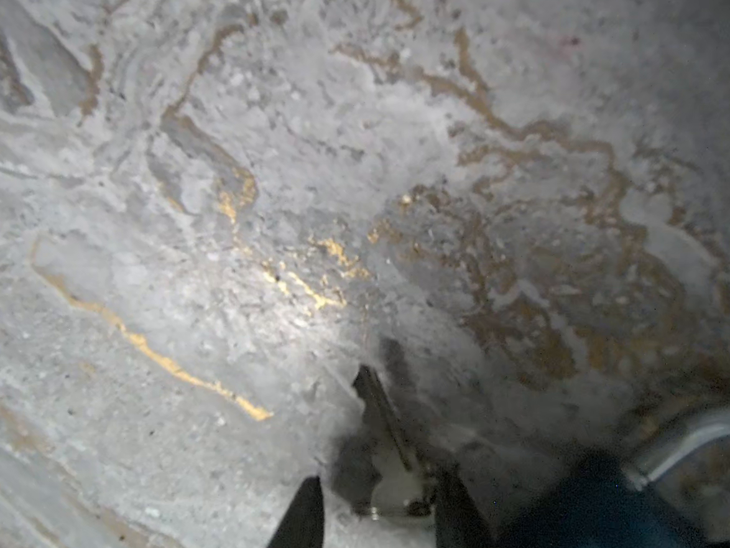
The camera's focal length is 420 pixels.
Operator: If a perception system reported the blue padlock located at column 625, row 545's side relative to the gripper in the camera view with left and right swapped by a bug, which side would it report, left or right?
Robot: left
Operator: A card covers exactly one half of the image, right or left. Which half must it be if the blue padlock located at column 625, row 545 is hidden?
Robot: right
